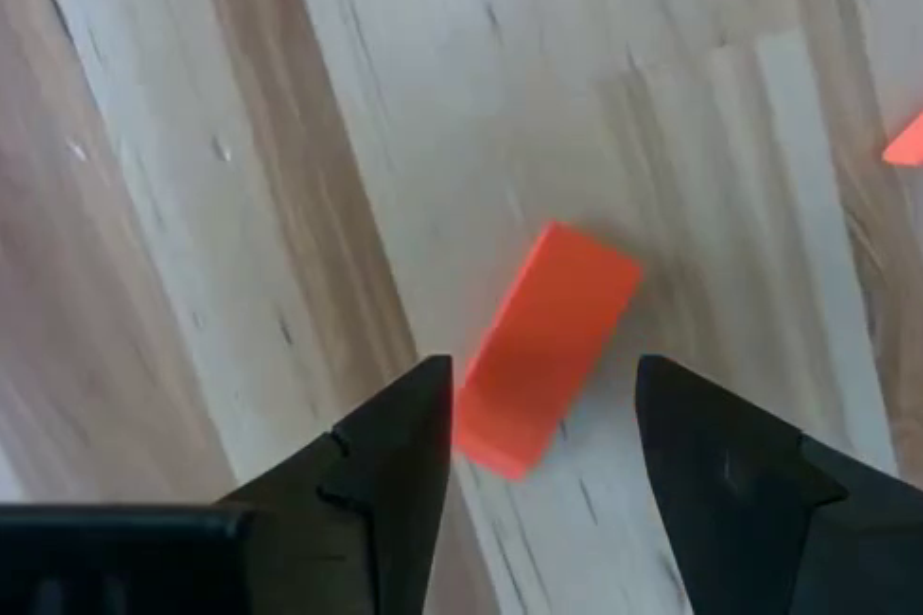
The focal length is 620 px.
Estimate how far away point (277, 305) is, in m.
0.122
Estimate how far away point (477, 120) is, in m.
0.117
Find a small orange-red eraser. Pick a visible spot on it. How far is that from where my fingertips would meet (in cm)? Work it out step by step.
Where the fingertips would meet: pixel (556, 387), depth ≈ 11.0 cm
Small orange-red eraser: pixel (541, 369), depth ≈ 11.9 cm
Forward = object depth - fingertip depth = 11.9 - 11.0 = 0.9 cm
Right of the fingertips ≈ -0.2 cm
Down from the fingertips ≈ -0.2 cm
Distance = sqrt(forward^2 + right^2 + down^2) = sqrt(0.9^2 + (-0.2)^2 + (-0.2)^2) = 0.9 cm
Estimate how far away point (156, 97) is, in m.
0.117
